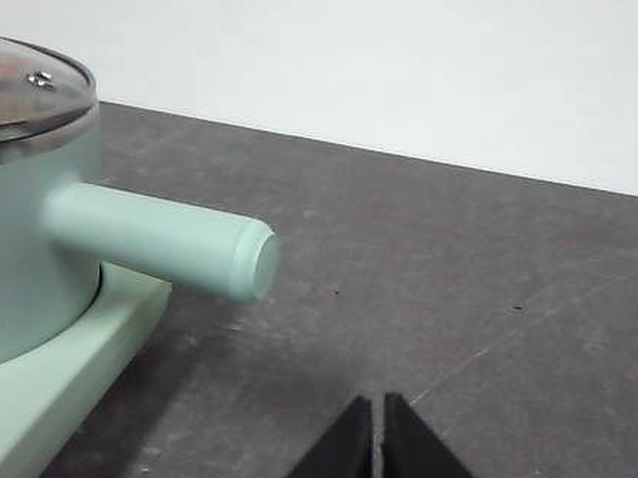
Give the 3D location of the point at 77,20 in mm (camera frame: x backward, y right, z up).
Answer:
(-738, -252, 230)

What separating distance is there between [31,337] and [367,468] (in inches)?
8.07

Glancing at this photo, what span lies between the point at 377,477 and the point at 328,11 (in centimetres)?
53.1

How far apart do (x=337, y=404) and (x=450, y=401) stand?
6.3 cm

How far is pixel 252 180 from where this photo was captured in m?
0.610

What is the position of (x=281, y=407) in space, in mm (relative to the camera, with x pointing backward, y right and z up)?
(-340, -19, -86)

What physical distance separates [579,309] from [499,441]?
168 mm

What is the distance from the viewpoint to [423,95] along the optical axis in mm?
699

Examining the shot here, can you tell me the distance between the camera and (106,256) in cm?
25.3

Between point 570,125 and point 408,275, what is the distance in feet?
1.033

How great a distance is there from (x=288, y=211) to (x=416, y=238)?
10.8 cm

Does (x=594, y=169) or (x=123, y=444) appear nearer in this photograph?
(x=123, y=444)

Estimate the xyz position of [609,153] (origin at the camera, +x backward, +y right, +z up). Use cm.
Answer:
(-68.5, 30.4, 9.0)

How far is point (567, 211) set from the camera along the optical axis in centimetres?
63.4

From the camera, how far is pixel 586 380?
1.263 feet

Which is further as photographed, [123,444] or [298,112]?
[298,112]

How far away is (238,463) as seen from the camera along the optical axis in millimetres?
303

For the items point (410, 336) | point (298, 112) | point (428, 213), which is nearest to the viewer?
point (410, 336)

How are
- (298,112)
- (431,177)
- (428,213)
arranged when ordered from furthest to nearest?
(298,112), (431,177), (428,213)

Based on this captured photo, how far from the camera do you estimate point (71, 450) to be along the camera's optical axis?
301 millimetres

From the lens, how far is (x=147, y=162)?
617mm

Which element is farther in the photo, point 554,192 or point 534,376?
point 554,192

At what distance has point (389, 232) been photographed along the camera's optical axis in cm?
54.4
